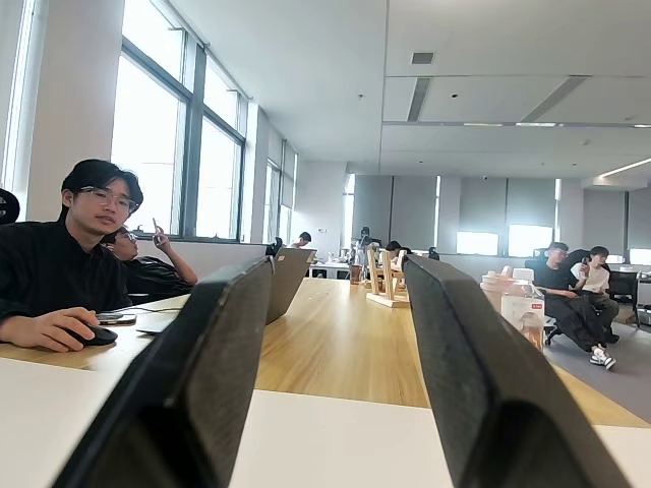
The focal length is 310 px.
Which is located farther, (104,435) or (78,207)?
(78,207)

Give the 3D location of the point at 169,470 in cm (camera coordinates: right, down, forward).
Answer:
(-3.0, 4.0, 5.8)

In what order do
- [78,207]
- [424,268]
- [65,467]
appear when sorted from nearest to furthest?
[65,467], [424,268], [78,207]

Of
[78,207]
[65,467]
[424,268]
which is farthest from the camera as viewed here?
[78,207]

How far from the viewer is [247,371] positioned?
7.7 centimetres

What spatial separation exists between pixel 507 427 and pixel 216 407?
55 millimetres

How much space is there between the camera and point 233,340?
0.070 meters

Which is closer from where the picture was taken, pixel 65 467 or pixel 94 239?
pixel 65 467

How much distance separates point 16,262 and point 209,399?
1122 millimetres

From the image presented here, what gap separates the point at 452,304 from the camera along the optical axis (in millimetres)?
65

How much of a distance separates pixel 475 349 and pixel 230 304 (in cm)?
5.1

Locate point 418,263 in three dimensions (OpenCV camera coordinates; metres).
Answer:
(0.025, 0.002, 0.084)

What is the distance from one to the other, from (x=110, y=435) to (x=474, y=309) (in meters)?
0.070

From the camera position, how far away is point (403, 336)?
0.826 m

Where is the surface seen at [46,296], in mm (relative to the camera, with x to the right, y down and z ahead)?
(-785, 109, 861)

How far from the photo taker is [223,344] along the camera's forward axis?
0.066 m

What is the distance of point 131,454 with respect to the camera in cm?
5.2

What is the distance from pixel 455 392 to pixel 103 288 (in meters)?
1.158

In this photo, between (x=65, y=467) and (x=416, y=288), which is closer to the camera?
(x=65, y=467)

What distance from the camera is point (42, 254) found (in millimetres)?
869

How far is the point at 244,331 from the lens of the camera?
7.6 cm

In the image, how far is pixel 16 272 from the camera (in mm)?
828

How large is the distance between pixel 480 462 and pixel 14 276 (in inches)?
45.78
